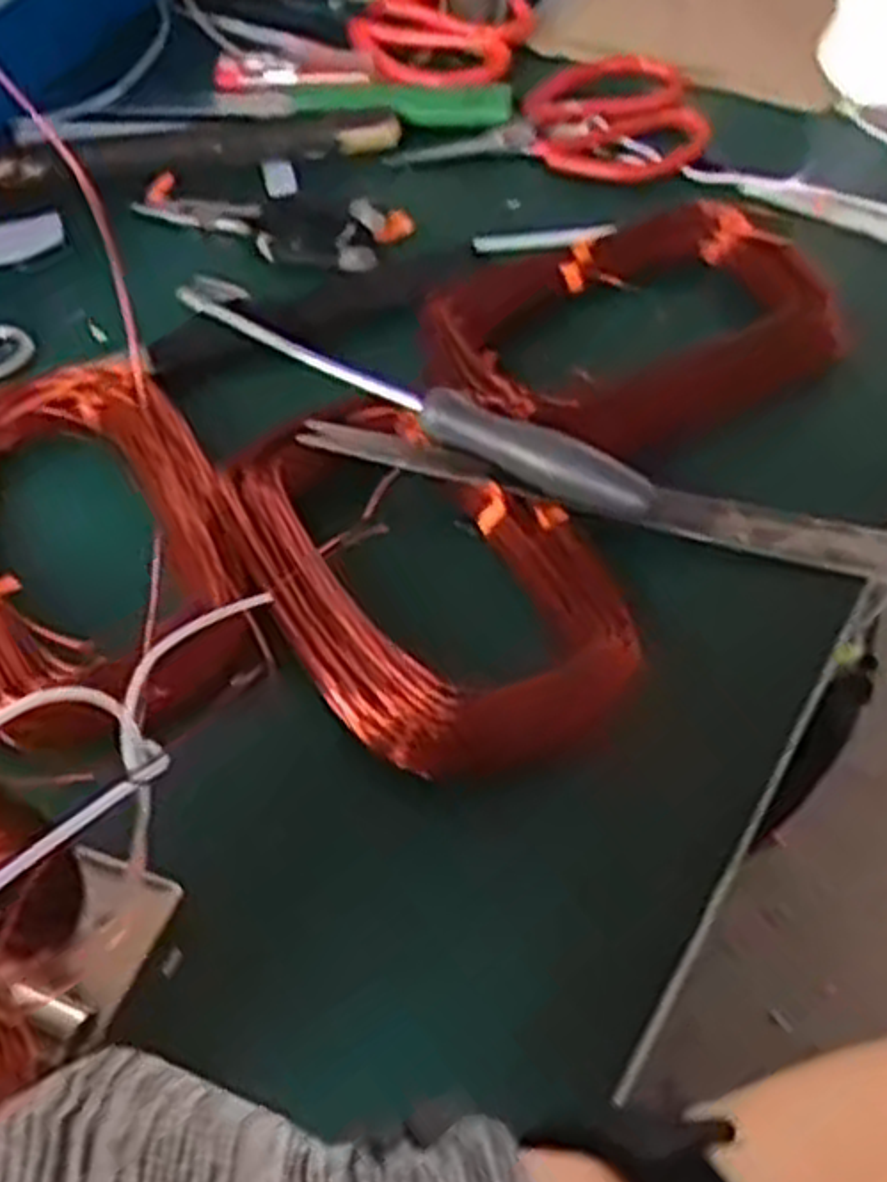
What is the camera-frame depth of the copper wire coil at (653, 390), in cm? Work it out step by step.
Opposite edges: (433, 383), (810, 263)
Actual span parallel to the image plane: about 17.4 cm
Span in pixels = sqrt((810 - 433)^2 + (383 - 263)^2) = 396 px
Focal length: about 1210 px
Distance = focal length * actual span / span in pixels = 1210 * 17.4 / 396 = 53.2 cm
